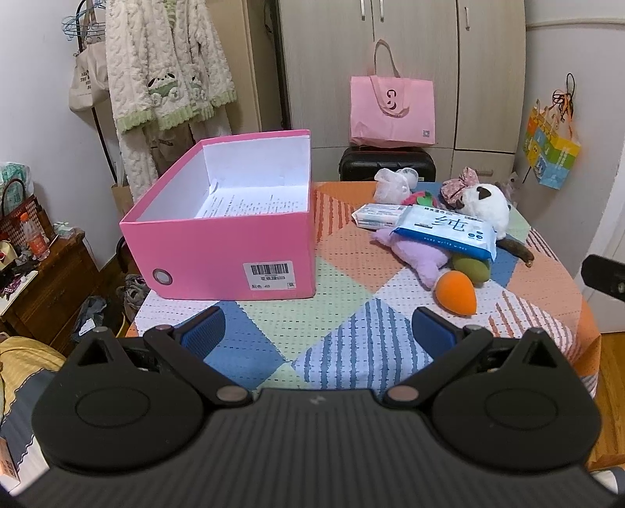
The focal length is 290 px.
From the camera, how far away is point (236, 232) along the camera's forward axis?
255mm

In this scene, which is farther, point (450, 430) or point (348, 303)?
point (348, 303)

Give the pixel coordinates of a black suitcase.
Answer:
[386,164]

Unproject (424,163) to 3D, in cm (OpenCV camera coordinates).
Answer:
(38.8, -27.7, 96.2)

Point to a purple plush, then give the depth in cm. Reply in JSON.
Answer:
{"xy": [420, 254], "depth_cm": 31.7}

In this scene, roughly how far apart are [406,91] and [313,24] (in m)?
0.43

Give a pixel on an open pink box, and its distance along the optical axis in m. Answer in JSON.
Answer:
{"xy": [234, 242], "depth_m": 0.262}

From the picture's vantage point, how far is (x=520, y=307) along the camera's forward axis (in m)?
0.27

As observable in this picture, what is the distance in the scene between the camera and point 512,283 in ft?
0.98

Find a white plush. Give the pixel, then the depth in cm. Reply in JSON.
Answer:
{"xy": [486, 205], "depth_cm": 34.1}

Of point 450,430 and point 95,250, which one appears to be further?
point 95,250

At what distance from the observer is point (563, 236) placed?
0.76m

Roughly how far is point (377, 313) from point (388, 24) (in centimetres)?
106.2

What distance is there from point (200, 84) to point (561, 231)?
145.6 cm

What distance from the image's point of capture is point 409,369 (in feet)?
0.75

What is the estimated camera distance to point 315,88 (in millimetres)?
1020

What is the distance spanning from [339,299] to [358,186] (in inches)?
10.75

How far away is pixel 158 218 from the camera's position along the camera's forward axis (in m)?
0.33

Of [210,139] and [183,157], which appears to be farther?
[210,139]

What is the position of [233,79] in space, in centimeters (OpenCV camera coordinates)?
(-35.5, -70.6, 110.2)

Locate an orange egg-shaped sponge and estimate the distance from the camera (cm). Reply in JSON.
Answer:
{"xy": [455, 293], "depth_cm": 26.5}

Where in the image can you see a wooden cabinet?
[43,281]

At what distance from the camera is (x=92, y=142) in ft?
3.50
